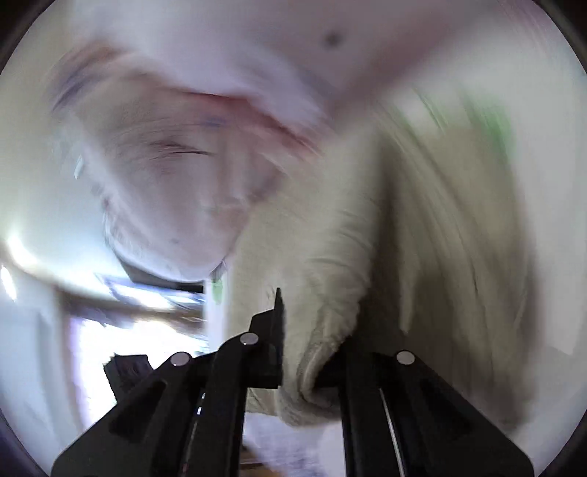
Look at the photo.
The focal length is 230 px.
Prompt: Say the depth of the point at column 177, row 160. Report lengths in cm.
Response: I'd say 23.1 cm.

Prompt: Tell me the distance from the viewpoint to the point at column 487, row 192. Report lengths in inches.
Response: Close to 4.0 in.

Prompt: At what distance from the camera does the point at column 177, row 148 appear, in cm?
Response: It's about 21.7 cm away.

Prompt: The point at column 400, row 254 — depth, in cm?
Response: Close to 13.0 cm.

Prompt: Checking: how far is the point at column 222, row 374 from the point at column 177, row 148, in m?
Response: Estimated: 0.240 m.

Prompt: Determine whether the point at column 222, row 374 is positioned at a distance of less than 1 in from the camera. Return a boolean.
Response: false

